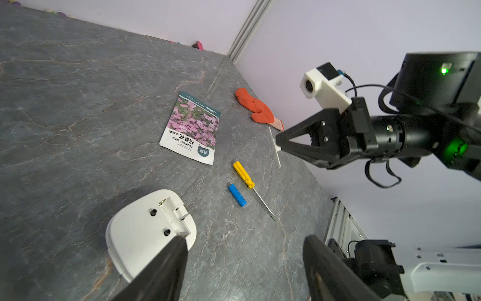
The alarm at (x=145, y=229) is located 0.163 m from the end effector's fingertips.
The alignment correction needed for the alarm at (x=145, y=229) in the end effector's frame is 0.116 m left and 0.084 m down.
